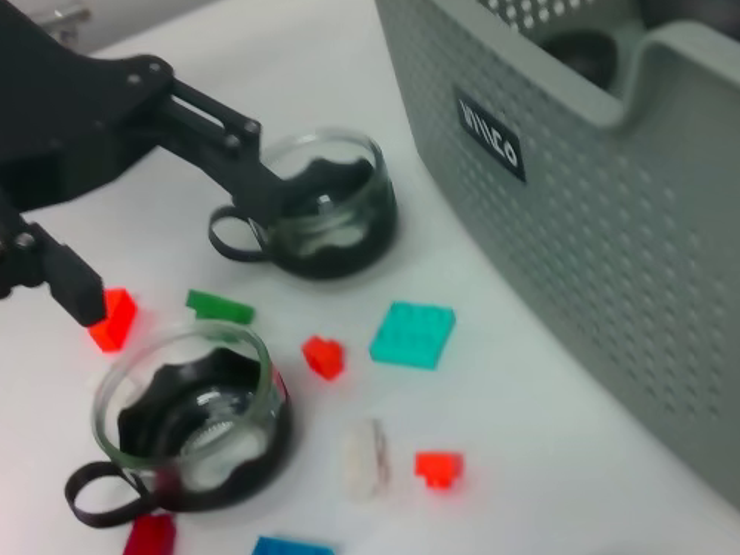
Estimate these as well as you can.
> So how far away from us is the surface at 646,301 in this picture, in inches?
11.3 in.
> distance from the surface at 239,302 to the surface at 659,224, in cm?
25.8 cm.
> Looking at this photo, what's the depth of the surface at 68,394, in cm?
45.5 cm.
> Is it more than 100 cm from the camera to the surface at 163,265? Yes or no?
No.
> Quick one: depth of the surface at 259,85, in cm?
62.5 cm.
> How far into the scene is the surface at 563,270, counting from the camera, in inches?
13.3 in.
